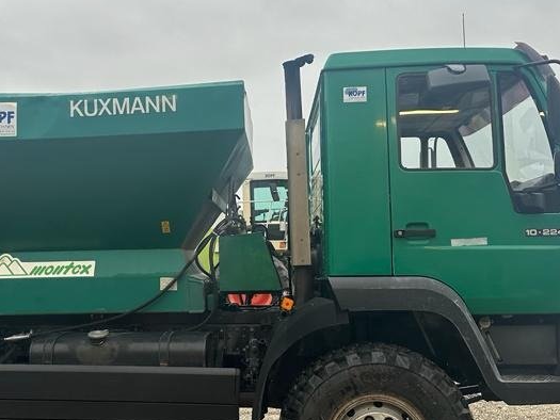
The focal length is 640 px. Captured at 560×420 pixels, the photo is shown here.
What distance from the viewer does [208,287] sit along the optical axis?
4.43m

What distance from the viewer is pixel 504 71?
428 centimetres

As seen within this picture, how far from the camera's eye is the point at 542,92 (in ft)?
14.0

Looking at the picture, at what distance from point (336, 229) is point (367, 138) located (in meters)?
0.61

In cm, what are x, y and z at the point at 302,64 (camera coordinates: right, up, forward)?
(13, 97, 438)

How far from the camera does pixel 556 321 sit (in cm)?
430

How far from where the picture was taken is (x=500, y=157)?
167 inches

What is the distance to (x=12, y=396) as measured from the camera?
12.7ft

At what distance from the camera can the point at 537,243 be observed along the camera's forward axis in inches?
165

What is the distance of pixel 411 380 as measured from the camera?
12.8 feet

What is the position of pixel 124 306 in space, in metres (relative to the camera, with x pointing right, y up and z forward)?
(-1.06, -0.66, 4.26)

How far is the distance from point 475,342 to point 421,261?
56 cm

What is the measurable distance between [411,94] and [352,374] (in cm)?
178

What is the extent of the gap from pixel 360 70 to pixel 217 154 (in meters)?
1.05

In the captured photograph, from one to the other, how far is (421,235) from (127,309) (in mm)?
1975

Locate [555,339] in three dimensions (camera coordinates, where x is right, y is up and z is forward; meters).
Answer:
(1.70, -0.82, 4.30)

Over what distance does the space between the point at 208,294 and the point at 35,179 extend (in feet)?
4.65

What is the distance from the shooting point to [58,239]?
429cm
